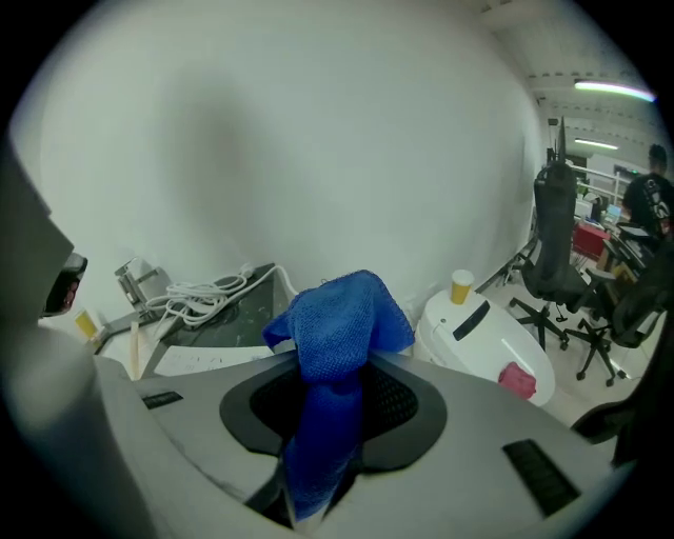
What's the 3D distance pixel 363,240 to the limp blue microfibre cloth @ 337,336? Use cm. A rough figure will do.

55

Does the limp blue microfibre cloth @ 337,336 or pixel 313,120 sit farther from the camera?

pixel 313,120

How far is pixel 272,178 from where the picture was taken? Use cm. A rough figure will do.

43

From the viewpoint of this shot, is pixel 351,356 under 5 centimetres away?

No

